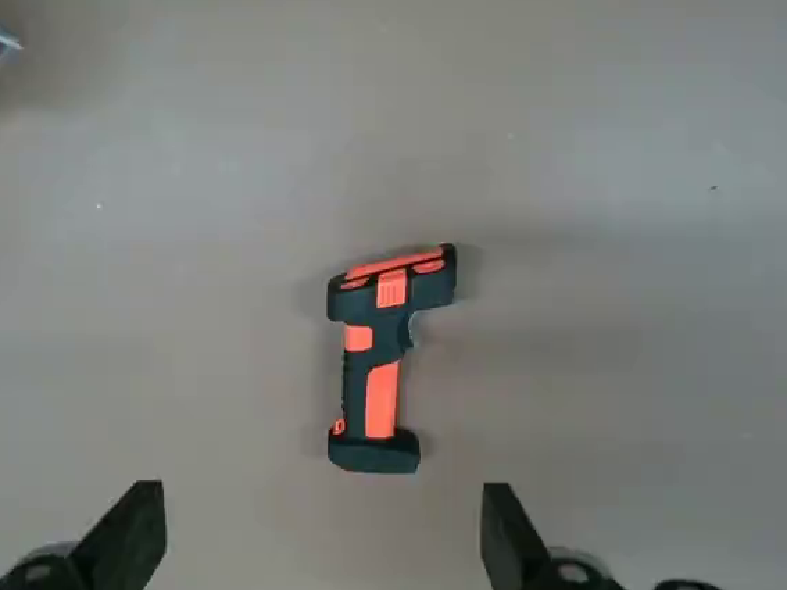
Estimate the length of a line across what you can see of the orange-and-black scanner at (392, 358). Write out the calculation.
Real span ≈ 17.6 cm
Endpoints: (392, 260), (392, 472)
Span in the image = 472 - 260 = 212 px
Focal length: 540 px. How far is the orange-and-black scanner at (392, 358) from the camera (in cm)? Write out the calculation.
Depth = focal length × real span / span in the image = 540 × 17.6 / 212 = 44.8 cm
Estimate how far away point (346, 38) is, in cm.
41.5
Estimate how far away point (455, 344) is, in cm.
46.2
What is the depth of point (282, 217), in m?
0.44
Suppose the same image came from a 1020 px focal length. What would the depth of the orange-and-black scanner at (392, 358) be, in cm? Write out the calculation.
Depth = focal length × real span / span in the image = 1020 × 17.6 / 212 = 84.7 cm
